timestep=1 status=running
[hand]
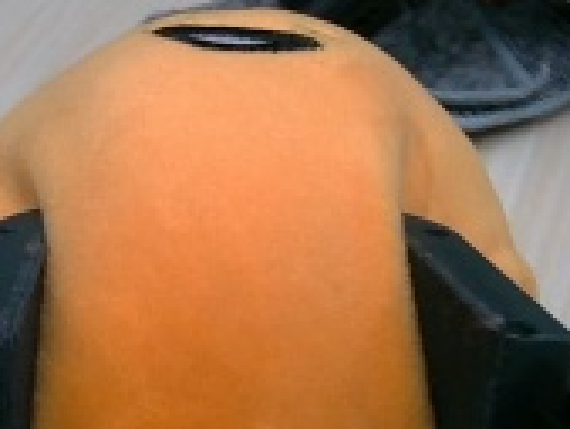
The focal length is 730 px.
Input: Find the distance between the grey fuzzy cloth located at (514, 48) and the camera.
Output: ~31.2 centimeters
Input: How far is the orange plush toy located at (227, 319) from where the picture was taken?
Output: ~8.2 centimeters
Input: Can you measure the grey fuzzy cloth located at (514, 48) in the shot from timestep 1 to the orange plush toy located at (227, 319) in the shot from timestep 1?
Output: ~26.1 centimeters
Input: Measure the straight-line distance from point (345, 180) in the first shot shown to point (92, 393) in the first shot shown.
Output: ~3.9 centimeters
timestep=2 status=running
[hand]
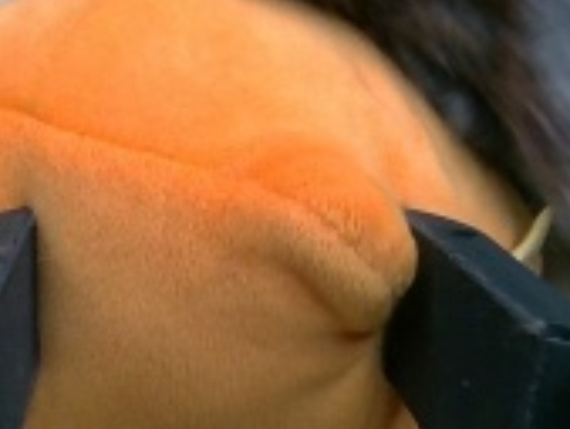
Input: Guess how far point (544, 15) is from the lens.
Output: ~13.0 centimeters
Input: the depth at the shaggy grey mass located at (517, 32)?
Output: ~13.1 centimeters
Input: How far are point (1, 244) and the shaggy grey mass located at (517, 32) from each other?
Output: ~9.3 centimeters
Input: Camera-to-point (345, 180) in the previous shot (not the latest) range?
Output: ~9.2 centimeters
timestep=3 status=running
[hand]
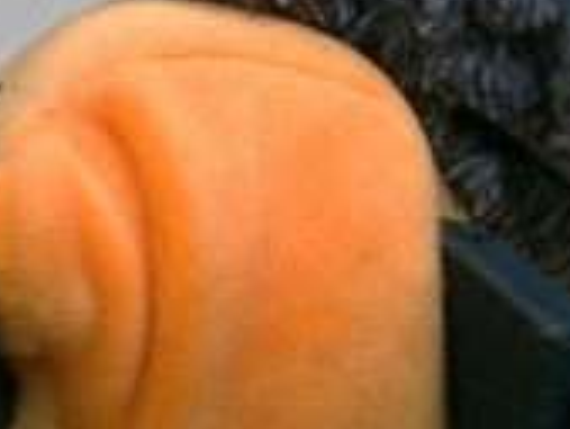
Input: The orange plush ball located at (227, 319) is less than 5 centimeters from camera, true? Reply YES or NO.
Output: NO
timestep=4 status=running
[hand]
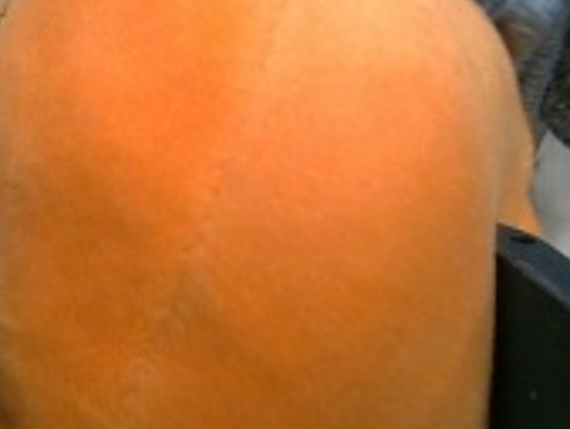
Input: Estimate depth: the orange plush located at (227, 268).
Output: ~6.7 centimeters
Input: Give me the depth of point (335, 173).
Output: ~7.0 centimeters
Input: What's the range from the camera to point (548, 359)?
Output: ~8.3 centimeters
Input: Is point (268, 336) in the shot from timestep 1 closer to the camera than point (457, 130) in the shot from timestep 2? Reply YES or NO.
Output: YES
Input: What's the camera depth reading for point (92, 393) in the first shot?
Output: ~7.9 centimeters
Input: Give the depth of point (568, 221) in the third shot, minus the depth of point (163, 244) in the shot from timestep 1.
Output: 5.3 centimeters
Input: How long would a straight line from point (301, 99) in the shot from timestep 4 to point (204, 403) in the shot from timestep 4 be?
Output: ~3.0 centimeters
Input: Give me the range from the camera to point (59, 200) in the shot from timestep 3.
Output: ~7.6 centimeters
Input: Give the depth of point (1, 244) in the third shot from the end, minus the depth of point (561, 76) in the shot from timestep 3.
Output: -3.7 centimeters
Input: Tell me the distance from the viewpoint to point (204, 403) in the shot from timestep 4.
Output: ~6.8 centimeters
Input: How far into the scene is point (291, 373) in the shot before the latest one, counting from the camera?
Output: ~8.0 centimeters
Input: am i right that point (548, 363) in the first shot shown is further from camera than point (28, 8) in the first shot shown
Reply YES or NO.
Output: NO
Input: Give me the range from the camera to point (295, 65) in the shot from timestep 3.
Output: ~8.9 centimeters
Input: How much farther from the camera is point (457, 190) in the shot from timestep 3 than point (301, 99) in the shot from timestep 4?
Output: 6.7 centimeters
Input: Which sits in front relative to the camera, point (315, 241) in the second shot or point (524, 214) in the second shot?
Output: Point (315, 241) in the second shot
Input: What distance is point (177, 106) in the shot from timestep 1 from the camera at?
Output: ~9.2 centimeters
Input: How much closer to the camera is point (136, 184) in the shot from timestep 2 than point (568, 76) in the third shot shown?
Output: 2.4 centimeters
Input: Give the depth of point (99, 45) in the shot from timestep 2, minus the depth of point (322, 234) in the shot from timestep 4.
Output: 3.6 centimeters
